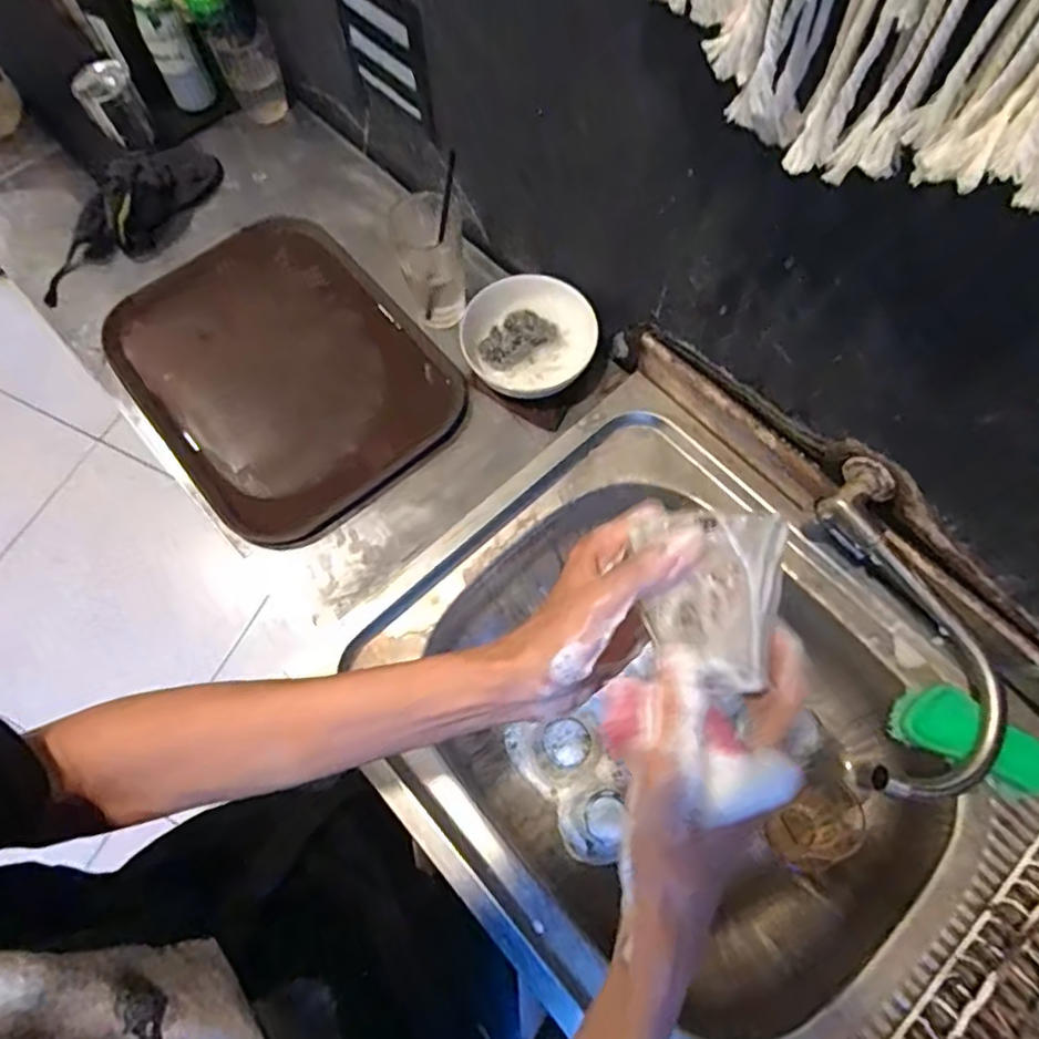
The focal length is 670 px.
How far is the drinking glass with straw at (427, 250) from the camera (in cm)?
75.0
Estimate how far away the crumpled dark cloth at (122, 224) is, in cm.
85.0
